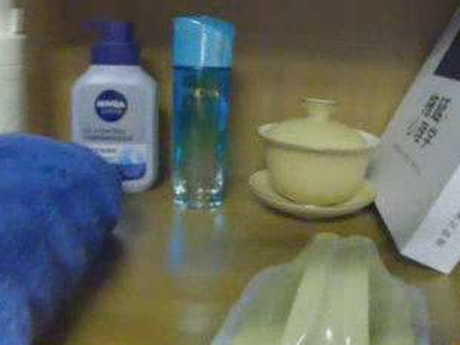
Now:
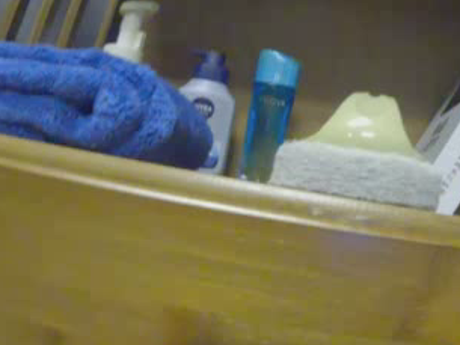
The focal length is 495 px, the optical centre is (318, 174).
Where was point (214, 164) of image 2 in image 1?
[142, 181]
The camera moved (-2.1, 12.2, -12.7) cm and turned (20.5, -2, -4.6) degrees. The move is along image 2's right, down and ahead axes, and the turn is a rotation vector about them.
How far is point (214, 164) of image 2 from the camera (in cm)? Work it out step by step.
In image 1: (142, 181)
Lens distortion: too large to triangulate
Depth ≈ 46.3 cm
